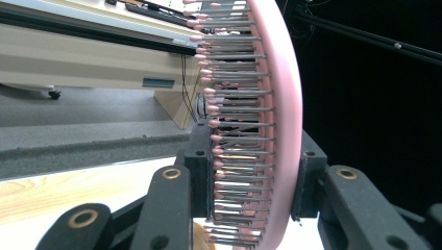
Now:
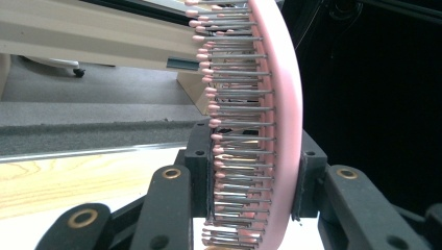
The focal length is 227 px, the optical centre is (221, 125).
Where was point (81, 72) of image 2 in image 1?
[57, 94]
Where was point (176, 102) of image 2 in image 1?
[154, 118]
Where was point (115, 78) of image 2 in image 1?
[92, 98]
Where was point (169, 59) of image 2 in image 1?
[145, 79]
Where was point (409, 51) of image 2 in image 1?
[352, 65]
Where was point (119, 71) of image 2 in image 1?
[96, 91]
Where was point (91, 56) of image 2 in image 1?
[67, 80]
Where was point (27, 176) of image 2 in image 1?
[24, 191]
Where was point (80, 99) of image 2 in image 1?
[57, 121]
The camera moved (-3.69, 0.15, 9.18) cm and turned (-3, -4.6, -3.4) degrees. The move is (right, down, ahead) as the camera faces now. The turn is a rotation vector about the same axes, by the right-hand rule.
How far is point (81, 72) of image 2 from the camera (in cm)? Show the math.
In image 1: (57, 94)
Lens distortion: small
With the camera's turn undone = (57, 94) rotated by (3, 4.6, 3.4) degrees = (84, 75)
Parallax in x = 84 - 81 = 3 px, too small to triangulate
Estimated depth ≈ 155.0 cm
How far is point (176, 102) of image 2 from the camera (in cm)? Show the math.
In image 1: (154, 118)
Lens distortion: small
With the camera's turn undone = (154, 118) rotated by (3, 4.6, 3.4) degrees = (174, 103)
Parallax in x = 174 - 176 = -2 px, too small to triangulate
Estimated depth ≈ 172.3 cm
